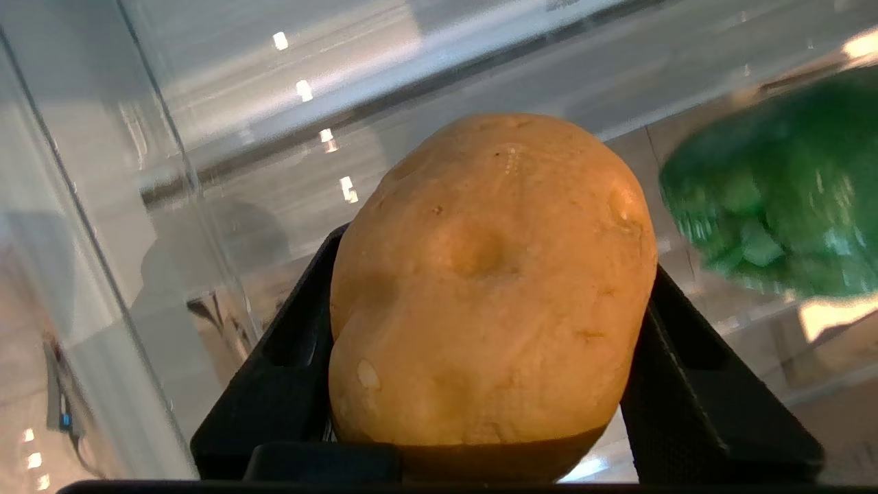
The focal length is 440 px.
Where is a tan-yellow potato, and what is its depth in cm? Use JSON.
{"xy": [490, 289], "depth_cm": 7.3}
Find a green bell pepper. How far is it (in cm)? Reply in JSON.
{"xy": [781, 191], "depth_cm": 12.9}
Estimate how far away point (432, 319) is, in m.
0.072
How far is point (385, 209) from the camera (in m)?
0.082
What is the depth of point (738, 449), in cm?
6.7
